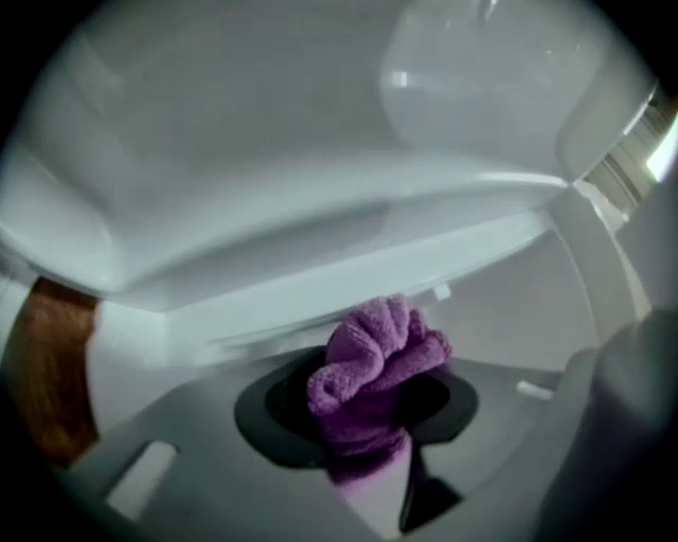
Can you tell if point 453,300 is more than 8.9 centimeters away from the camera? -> Yes.
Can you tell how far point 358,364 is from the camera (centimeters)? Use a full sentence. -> The depth of point 358,364 is 7.2 centimeters.
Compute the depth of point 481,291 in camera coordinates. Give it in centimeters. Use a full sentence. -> Point 481,291 lies at roughly 19.5 centimeters from the camera.
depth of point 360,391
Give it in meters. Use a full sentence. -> From where the picture was taken, point 360,391 is about 0.070 meters away.
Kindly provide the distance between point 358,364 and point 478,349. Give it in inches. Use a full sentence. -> Between point 358,364 and point 478,349, the distance is 9.6 inches.
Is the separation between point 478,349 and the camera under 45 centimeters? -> Yes.
